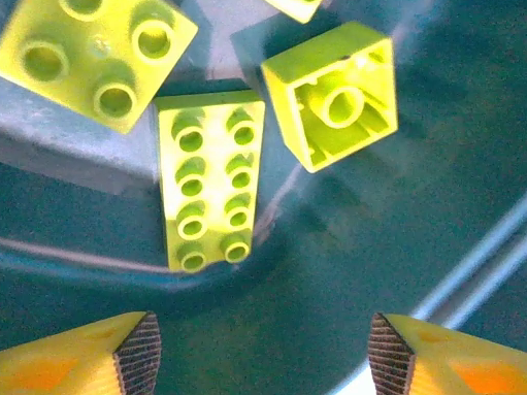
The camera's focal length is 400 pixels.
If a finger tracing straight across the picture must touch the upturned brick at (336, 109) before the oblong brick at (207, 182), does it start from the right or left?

right

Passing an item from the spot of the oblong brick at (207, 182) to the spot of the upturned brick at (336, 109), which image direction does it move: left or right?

right

